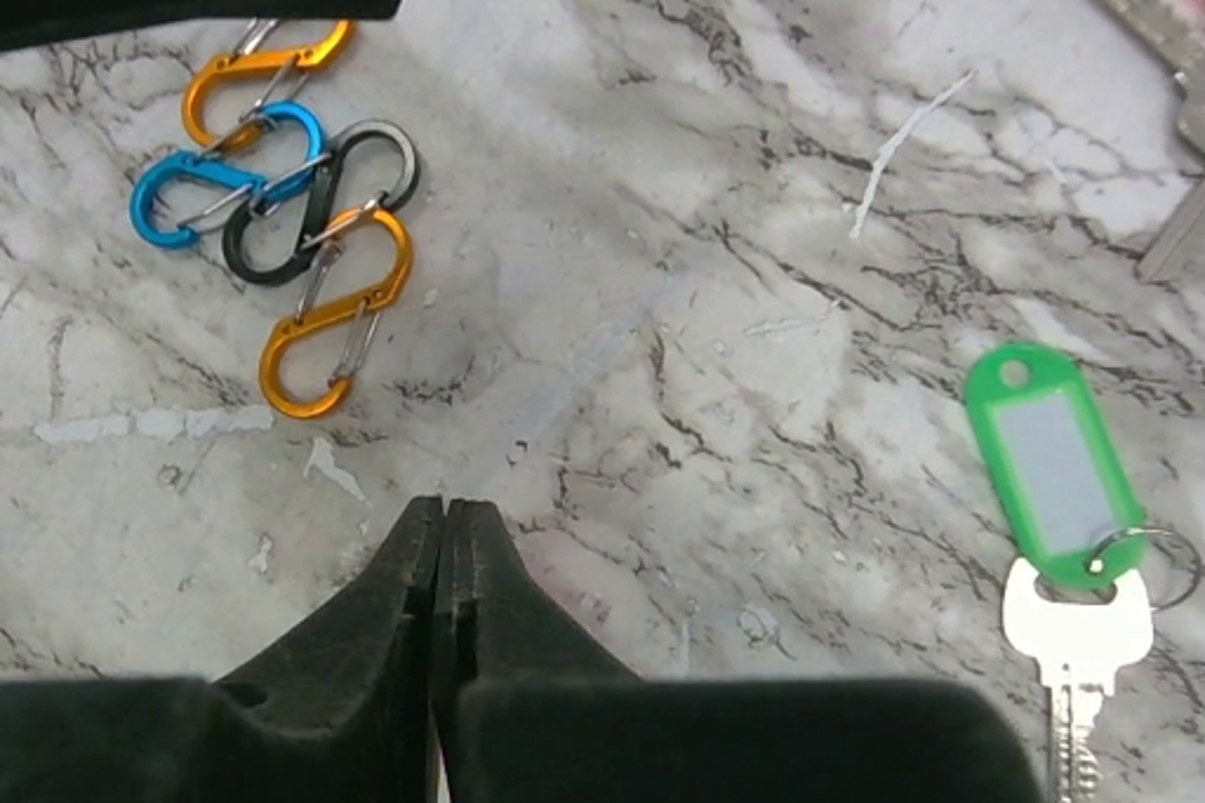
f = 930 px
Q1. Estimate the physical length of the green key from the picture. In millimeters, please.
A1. 49 mm

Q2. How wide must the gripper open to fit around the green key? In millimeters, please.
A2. 23 mm

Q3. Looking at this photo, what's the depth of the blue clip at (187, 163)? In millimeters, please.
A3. 224 mm

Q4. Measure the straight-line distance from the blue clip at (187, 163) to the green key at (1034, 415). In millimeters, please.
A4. 195 mm

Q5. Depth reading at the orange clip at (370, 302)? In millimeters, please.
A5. 210 mm

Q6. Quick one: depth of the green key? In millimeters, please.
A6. 181 mm

